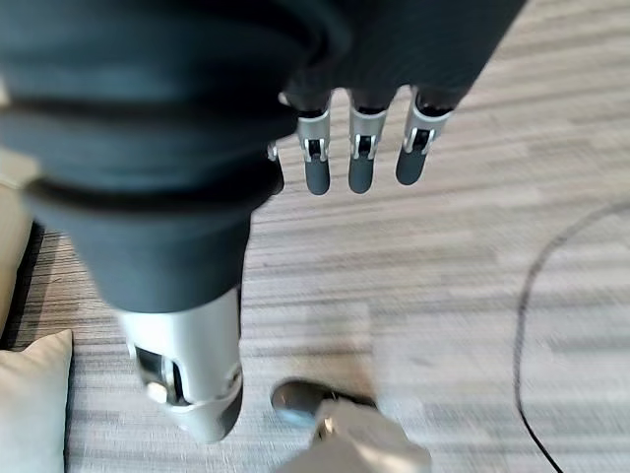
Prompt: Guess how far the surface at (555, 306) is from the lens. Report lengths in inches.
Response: Approximately 21.2 in.

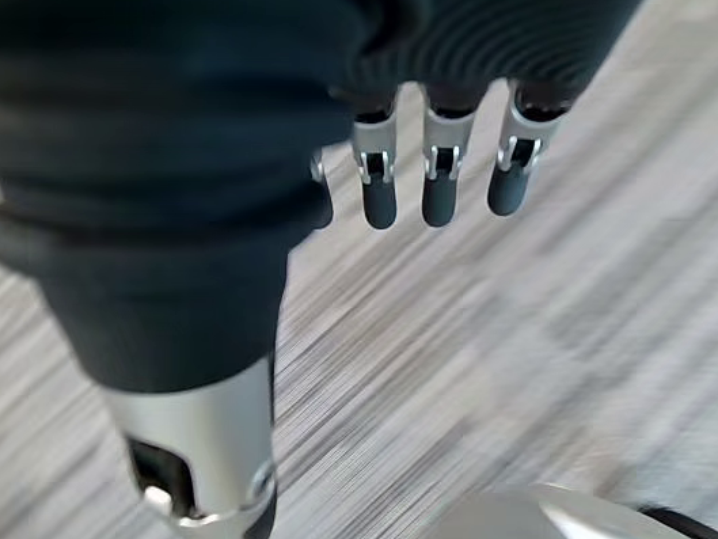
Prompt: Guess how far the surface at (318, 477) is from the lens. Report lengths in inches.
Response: Approximately 23.8 in.

